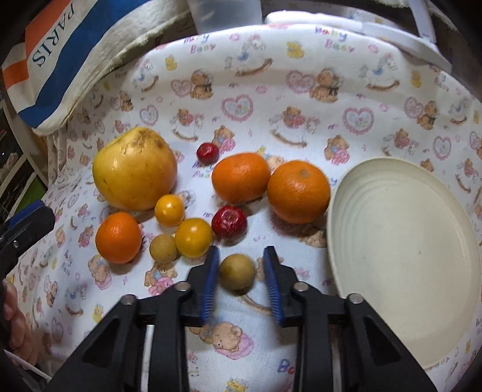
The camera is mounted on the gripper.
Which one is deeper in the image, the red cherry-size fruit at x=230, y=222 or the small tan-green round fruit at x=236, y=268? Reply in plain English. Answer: Of the small tan-green round fruit at x=236, y=268 and the red cherry-size fruit at x=230, y=222, the camera is farther from the red cherry-size fruit.
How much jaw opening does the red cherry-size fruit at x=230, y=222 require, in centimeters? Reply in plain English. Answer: The red cherry-size fruit at x=230, y=222 has a width of 2.7 cm.
